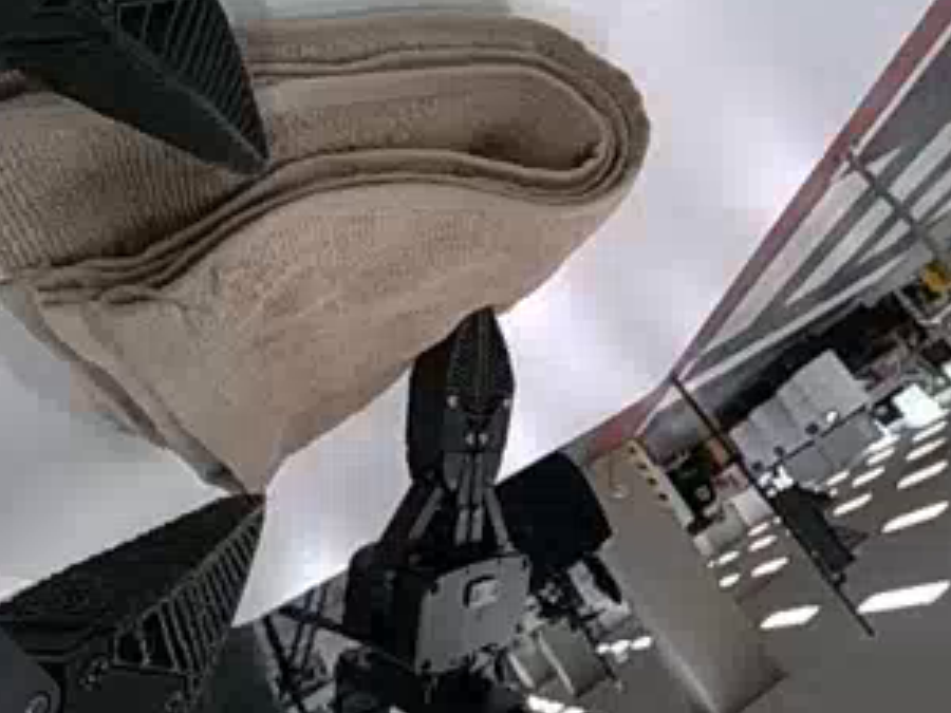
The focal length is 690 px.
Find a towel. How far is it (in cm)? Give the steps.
Location: (239, 299)
Edges: (25, 323), (645, 149)
Apparent size = sqrt((645 - 25)^2 + (323 - 149)^2) = 644 px
True size: about 24.1 cm
Distance = focal length * true size / apparent size = 690 * 24.1 / 644 = 25.8 cm
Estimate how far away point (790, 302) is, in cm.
560.1
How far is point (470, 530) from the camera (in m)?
0.35
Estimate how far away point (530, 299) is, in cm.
45.0
